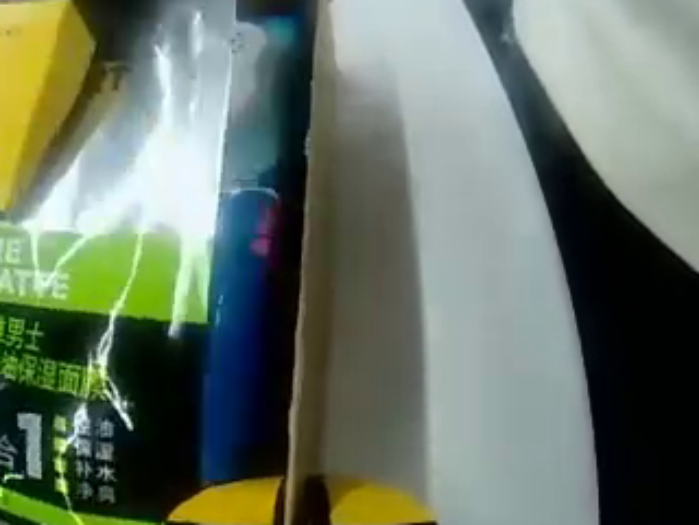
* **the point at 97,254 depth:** 8.1 cm
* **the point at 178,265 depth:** 8.3 cm
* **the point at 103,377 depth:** 8.1 cm
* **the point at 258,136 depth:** 16.4 cm
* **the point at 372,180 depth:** 22.4 cm
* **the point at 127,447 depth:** 8.1 cm
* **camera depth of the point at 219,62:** 9.0 cm
